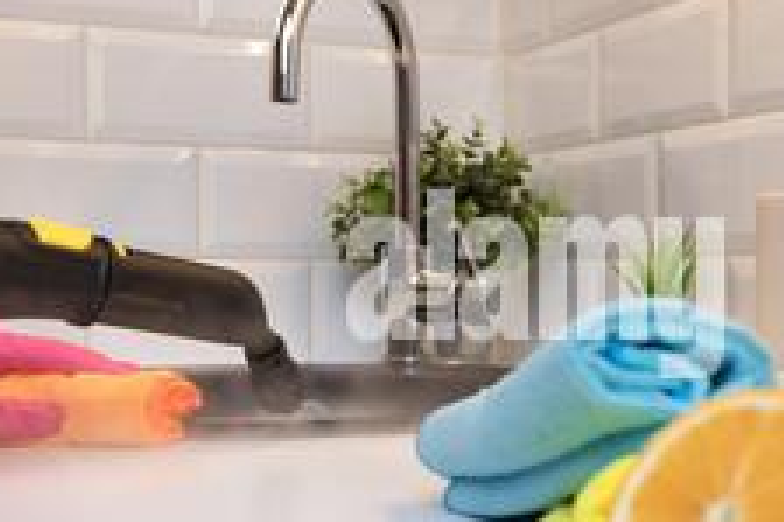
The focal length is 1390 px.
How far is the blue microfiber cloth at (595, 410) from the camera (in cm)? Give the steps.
Opposite edges: (443, 504), (750, 331)
Actual size ≈ 11.8 cm
Size in pixels = sqrt((750 - 443)^2 + (504 - 331)^2) = 352 px
Distance from the camera = focal length * actual size / size in pixels = 1390 * 11.8 / 352 = 46.6 cm
